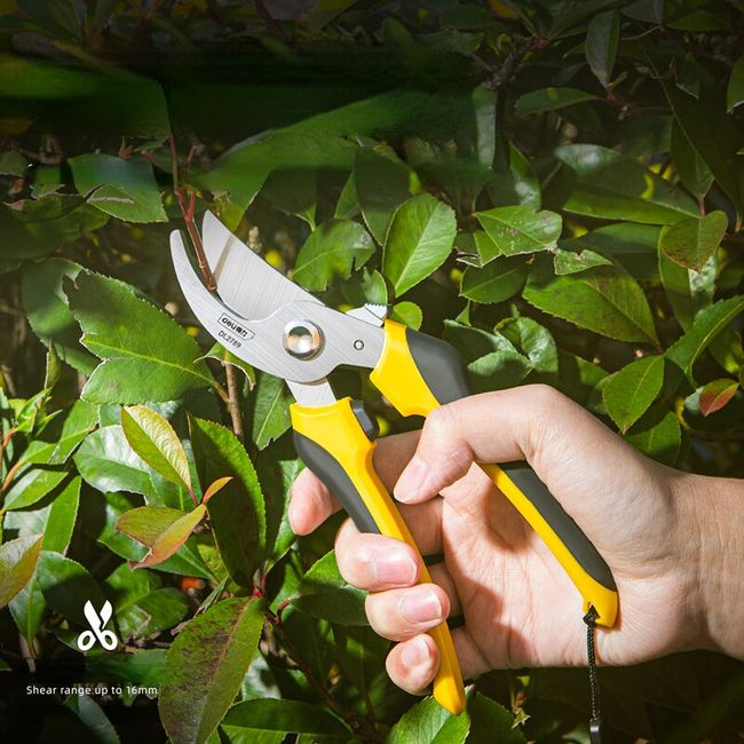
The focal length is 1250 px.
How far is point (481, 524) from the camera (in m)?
0.480
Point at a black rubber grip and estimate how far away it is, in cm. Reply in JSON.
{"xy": [523, 477], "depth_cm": 41.5}
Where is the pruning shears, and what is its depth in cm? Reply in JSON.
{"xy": [346, 421], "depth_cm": 42.0}
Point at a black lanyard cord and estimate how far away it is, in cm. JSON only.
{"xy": [593, 678], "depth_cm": 44.3}
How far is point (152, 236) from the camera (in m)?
0.460
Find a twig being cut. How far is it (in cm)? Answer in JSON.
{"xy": [190, 218], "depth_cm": 43.2}
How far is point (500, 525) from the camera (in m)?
0.478
